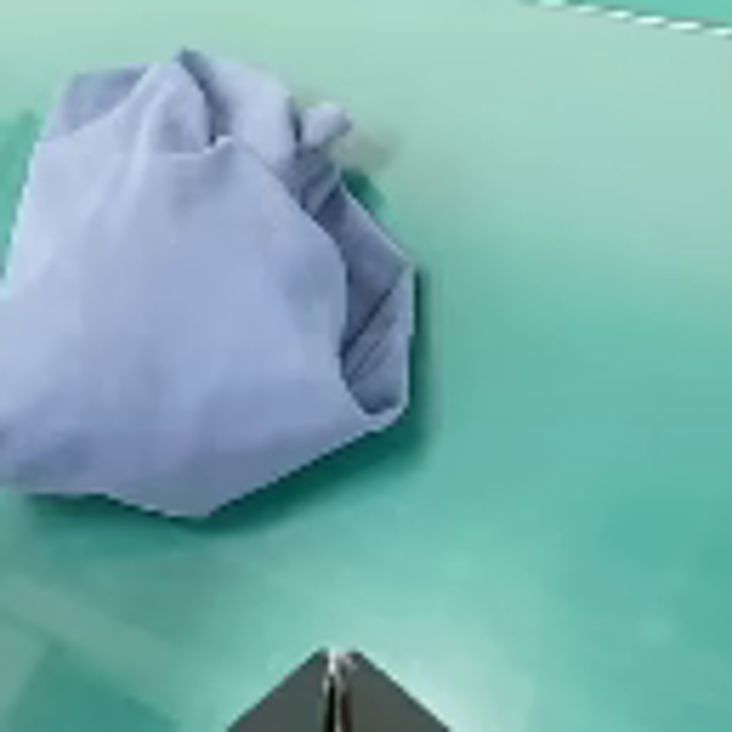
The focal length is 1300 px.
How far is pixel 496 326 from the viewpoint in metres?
0.55

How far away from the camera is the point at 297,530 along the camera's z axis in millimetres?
527

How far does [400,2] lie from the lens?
0.65 metres

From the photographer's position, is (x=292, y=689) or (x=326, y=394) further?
(x=326, y=394)

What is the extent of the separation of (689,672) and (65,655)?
25.1 cm

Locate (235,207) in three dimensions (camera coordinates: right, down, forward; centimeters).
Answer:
(-5.0, -6.0, 49.8)

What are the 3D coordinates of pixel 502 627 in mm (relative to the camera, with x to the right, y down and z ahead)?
(51, 97, 481)

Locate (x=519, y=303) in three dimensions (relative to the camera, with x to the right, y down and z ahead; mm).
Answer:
(63, -25, 550)

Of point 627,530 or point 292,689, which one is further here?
point 627,530

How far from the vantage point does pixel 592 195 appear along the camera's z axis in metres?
0.57

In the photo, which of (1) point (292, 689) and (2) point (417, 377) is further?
(2) point (417, 377)

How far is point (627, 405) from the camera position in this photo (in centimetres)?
51.3

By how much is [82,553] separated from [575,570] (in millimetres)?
212

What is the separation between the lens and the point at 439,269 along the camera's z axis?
22.46 inches

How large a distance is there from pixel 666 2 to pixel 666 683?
1.002ft

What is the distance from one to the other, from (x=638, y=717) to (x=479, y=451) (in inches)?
4.84

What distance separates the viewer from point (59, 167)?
542 mm

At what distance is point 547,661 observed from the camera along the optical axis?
470mm

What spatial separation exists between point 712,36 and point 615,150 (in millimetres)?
66

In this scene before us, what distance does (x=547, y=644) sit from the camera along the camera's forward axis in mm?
473

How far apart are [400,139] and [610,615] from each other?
0.25 metres
